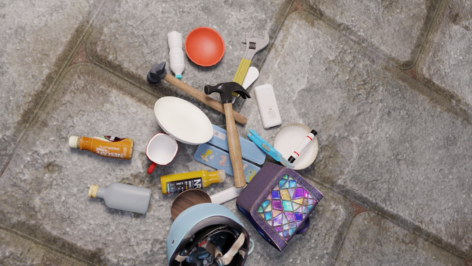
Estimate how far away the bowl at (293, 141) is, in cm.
105.7
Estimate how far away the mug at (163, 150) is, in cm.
94.7
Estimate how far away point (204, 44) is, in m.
1.013
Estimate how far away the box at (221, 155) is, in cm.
102.5
